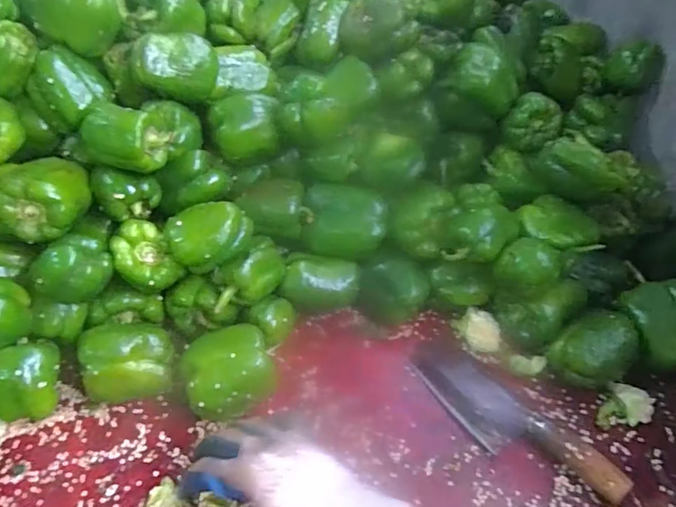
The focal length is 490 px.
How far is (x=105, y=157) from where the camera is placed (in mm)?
466

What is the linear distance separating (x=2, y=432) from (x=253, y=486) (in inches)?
11.39

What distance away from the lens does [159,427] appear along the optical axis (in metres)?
0.48

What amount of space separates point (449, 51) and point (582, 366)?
0.37m

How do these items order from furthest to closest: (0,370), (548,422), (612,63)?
1. (612,63)
2. (548,422)
3. (0,370)

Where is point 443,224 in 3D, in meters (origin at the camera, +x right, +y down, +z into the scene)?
(0.113, -0.031, 0.531)

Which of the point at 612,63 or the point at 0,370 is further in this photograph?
the point at 612,63

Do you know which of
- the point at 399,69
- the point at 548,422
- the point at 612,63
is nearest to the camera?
the point at 548,422

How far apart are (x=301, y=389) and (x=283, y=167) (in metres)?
0.25

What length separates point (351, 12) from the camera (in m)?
0.54

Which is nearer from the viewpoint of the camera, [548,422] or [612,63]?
[548,422]

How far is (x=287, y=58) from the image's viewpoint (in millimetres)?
584

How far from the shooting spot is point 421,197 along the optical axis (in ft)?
1.73

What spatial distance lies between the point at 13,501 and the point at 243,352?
0.758 ft

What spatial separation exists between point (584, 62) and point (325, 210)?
0.44 m

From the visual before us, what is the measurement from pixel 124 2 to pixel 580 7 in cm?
66.2

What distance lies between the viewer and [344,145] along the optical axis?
1.755 ft

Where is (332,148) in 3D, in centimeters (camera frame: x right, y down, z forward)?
(-0.7, -11.4, 53.5)

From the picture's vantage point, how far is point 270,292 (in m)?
0.51

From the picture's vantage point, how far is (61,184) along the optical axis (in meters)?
0.46

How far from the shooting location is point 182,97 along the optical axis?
0.51 meters

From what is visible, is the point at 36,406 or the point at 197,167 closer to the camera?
the point at 36,406

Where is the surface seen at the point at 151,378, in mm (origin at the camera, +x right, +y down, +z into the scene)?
(-181, 121, 477)
